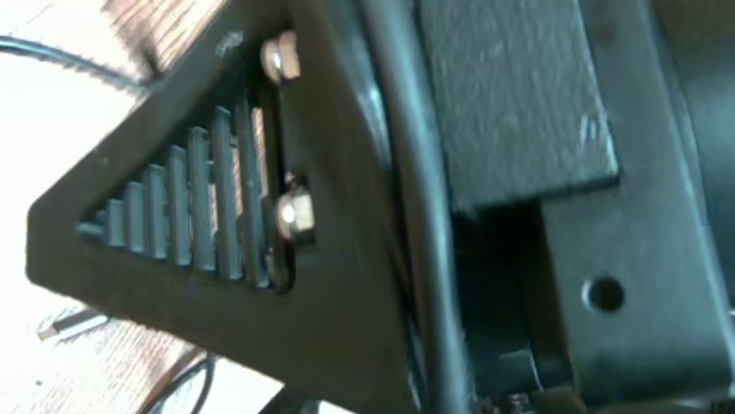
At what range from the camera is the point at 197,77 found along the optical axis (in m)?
0.083

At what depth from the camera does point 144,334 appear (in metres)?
0.302

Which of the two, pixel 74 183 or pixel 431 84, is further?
pixel 74 183

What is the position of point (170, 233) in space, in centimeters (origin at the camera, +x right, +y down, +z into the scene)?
(-3.1, 0.4, 9.1)

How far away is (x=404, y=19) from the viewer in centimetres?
6.2

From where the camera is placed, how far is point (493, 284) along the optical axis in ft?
0.232

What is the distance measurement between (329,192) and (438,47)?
23 mm

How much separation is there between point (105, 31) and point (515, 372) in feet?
1.040

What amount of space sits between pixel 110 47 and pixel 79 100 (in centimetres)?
3.5

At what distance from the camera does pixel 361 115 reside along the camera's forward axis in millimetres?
62

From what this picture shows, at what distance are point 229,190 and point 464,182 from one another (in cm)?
4.4

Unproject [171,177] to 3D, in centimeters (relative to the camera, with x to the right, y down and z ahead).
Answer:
(-3.2, -0.5, 9.3)

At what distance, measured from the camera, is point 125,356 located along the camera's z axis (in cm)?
29.5

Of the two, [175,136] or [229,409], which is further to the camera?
[229,409]

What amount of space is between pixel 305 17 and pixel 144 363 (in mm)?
275

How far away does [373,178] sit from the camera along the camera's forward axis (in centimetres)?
6.4

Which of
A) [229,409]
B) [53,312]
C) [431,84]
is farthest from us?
[229,409]

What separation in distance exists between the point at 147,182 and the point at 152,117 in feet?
0.037

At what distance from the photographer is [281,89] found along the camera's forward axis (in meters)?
0.080

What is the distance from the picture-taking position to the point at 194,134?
9.1cm

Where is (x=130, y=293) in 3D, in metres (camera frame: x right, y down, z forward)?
(-0.038, 0.014, 0.092)

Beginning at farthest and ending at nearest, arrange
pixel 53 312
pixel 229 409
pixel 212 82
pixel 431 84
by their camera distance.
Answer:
pixel 229 409 > pixel 53 312 > pixel 212 82 > pixel 431 84
